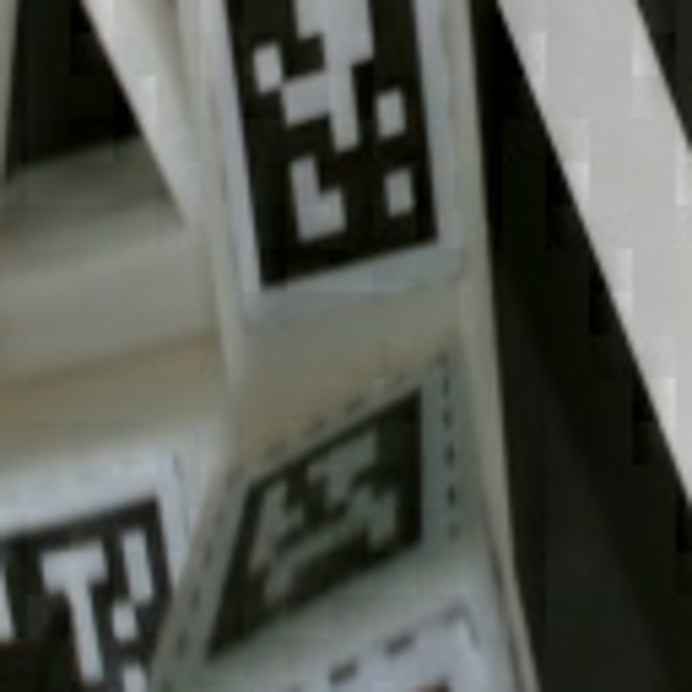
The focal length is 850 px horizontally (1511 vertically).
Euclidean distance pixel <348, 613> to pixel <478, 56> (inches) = 5.1
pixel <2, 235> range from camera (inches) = 4.2
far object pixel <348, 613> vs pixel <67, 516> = pixel <67, 516>
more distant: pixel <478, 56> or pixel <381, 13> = pixel <478, 56>
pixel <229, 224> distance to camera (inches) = 3.6
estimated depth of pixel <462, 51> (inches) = 3.5
